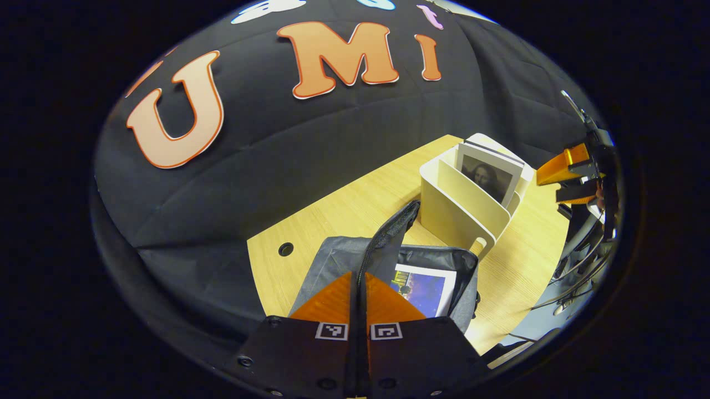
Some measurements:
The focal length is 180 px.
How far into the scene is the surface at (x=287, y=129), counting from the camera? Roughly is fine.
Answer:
~18 in
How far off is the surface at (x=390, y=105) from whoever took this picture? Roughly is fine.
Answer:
~23 in
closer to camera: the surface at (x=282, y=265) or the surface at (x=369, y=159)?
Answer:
the surface at (x=282, y=265)
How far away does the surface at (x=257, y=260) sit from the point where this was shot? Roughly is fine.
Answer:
~22 in
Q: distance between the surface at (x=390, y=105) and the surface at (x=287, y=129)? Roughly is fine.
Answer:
~16 in
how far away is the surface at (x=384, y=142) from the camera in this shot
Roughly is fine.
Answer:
~28 in
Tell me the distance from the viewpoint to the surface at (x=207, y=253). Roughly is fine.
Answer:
~20 in
